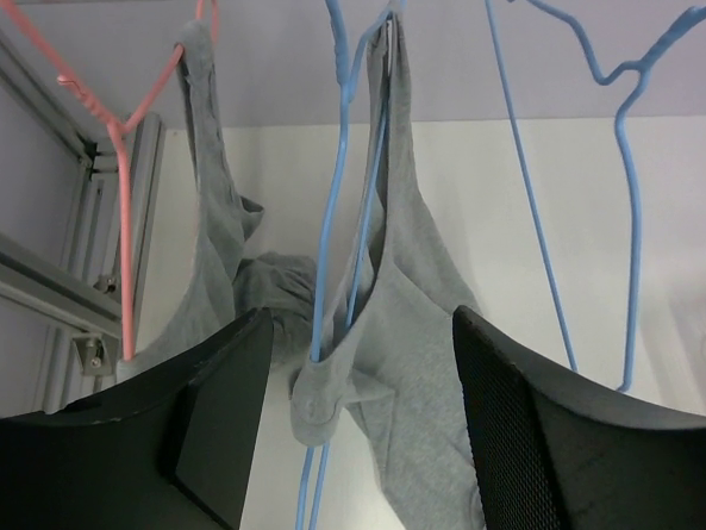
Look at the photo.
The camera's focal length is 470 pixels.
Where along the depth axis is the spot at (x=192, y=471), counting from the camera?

3.3 in

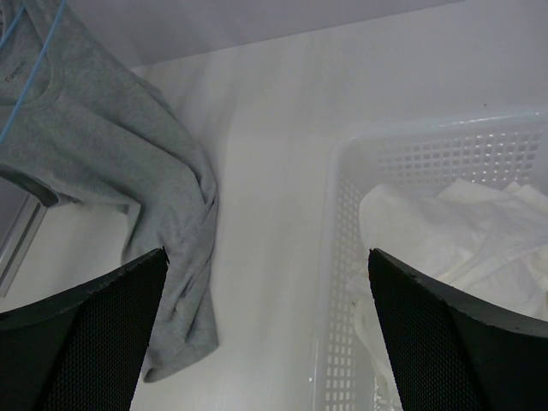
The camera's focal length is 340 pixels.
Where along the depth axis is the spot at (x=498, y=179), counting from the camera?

15.2 in

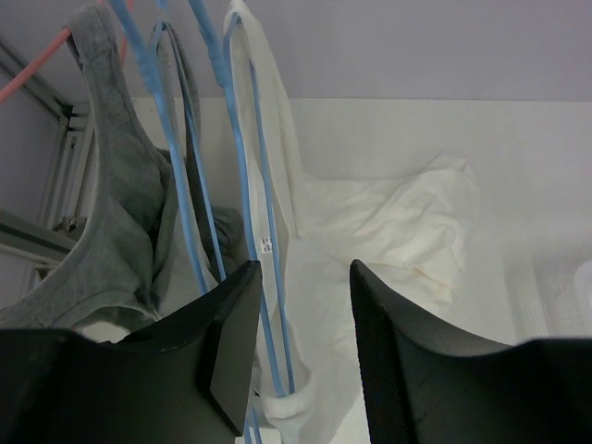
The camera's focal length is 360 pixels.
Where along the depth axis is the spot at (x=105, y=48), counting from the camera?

10.3 in

